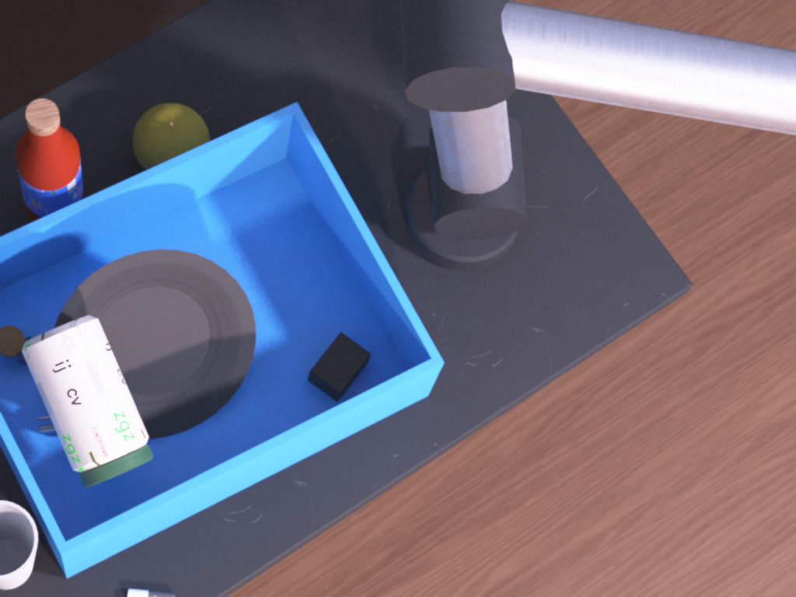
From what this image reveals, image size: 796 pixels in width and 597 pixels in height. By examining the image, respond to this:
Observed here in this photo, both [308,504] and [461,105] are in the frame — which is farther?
[308,504]

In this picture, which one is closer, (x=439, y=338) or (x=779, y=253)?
(x=439, y=338)

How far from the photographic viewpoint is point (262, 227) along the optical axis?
2037 millimetres

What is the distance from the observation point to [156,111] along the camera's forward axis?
199.7cm

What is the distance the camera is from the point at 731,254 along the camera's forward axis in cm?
305.8

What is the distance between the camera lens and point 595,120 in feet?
10.178

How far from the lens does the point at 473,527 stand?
2.877m

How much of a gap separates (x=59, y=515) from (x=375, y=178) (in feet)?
1.565

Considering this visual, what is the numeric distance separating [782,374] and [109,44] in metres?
1.136

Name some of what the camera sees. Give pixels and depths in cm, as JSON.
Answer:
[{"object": "bottle", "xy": [47, 162], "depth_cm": 186.2}, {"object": "block", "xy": [339, 367], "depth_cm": 196.4}]

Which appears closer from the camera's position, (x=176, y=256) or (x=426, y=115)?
(x=176, y=256)

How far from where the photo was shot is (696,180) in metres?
3.090

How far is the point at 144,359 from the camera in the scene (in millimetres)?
1925

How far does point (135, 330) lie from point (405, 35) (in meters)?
0.449

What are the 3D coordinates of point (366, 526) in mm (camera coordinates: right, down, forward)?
(-45, 329, 2859)

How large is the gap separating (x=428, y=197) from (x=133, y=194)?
307mm

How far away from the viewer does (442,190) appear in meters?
1.928

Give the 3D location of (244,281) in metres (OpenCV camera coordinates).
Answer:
(-0.156, -0.017, 2.017)
